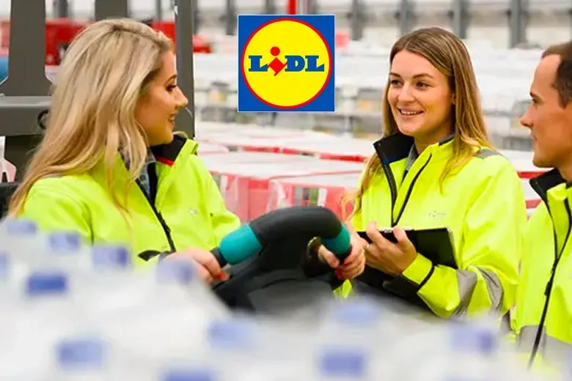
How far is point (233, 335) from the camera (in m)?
1.483
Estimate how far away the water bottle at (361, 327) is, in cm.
153.7
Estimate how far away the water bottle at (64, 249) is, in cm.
216.3
